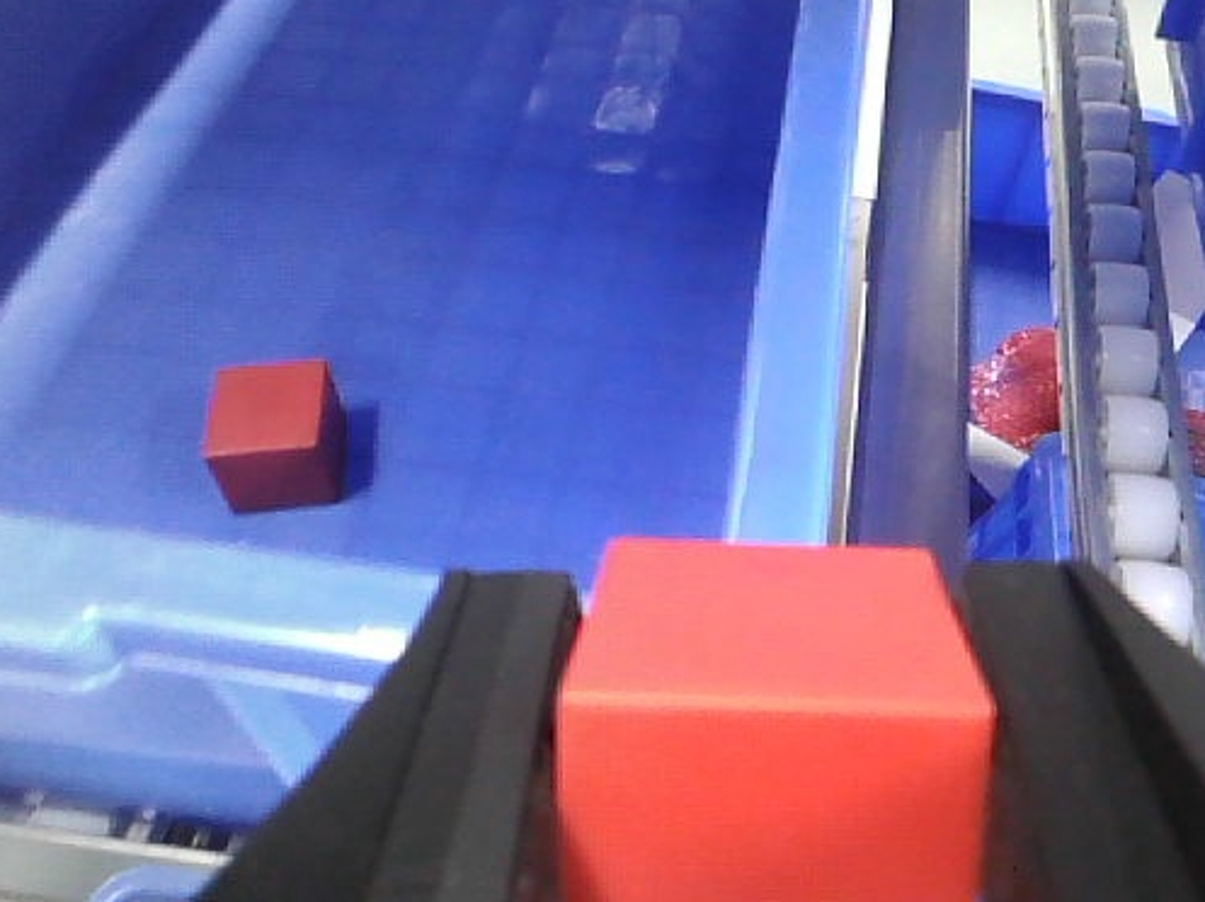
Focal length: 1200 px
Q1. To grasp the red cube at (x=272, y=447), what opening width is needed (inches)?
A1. Looks like 1.8 inches.

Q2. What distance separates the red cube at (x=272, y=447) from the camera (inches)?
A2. I'd say 14.9 inches.

